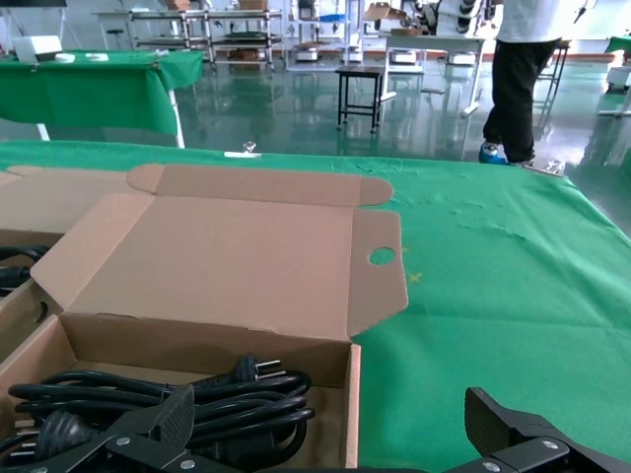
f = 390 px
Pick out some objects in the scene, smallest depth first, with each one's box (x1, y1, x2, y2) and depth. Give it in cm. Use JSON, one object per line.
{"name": "black power cable", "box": [9, 355, 315, 471], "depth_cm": 23.7}
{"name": "brown cardboard box", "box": [0, 280, 60, 362], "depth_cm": 34.2}
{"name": "brown cardboard box", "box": [0, 165, 407, 467], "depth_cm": 35.5}
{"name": "black power cable", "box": [0, 245, 49, 297], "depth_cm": 37.5}
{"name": "green covered table", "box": [0, 142, 631, 473], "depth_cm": 41.7}
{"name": "brown cardboard box", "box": [0, 166, 137, 245], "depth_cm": 49.4}
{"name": "green covered table", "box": [0, 51, 202, 148], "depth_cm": 189.2}
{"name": "black stool", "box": [336, 66, 385, 133], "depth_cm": 280.4}
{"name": "white desk", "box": [380, 34, 486, 117], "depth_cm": 335.7}
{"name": "metal shelf rack", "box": [205, 10, 285, 71], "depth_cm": 485.1}
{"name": "metal shelf rack", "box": [129, 10, 212, 56], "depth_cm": 501.0}
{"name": "white desk", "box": [93, 11, 135, 49], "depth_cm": 525.5}

